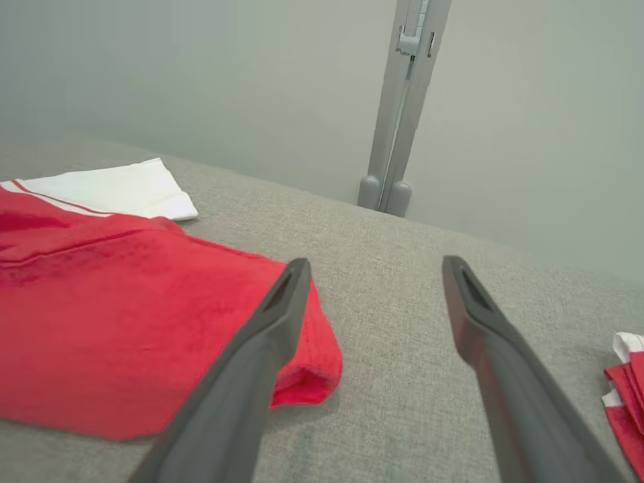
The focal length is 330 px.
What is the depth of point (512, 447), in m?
0.061
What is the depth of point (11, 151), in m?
0.346
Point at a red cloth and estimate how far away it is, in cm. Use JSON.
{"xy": [90, 317], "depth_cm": 17.0}
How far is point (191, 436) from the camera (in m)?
0.056
